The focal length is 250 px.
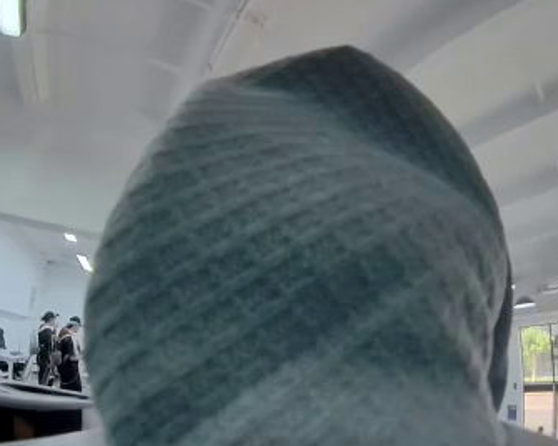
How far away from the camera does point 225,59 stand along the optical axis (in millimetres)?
1893

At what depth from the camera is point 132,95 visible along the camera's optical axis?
7.579ft

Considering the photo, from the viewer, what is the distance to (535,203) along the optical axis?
9.482 ft

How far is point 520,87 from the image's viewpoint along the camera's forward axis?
1889mm

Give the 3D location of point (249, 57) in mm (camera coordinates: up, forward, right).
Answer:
(1318, 1927, -263)

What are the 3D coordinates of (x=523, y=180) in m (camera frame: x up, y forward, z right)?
(0.876, 2.860, 3.663)

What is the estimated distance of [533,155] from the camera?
2459mm

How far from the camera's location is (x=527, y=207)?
3.021m

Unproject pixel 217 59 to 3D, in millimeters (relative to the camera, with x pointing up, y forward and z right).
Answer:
(1287, 1893, -499)

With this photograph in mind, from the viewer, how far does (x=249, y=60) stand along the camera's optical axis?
1954 mm

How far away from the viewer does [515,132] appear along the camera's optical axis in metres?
2.137

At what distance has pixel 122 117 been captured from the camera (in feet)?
7.958
